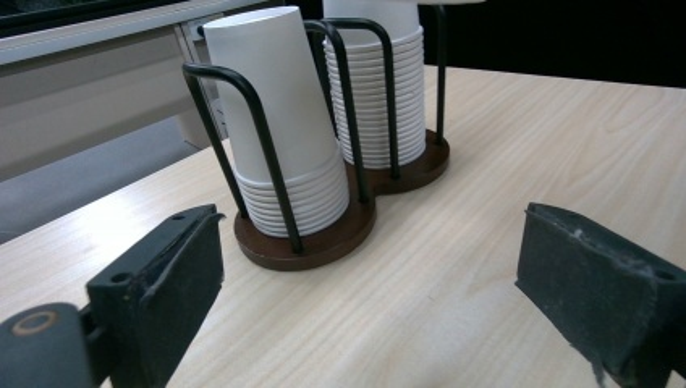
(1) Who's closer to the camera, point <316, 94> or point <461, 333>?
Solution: Point <461, 333>.
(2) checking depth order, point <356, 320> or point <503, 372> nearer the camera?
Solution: Point <503, 372>.
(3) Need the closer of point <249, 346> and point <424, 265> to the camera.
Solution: Point <249, 346>.
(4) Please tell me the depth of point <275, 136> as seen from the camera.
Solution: 0.200 meters.
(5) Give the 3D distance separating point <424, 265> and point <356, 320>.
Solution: 0.056 meters.
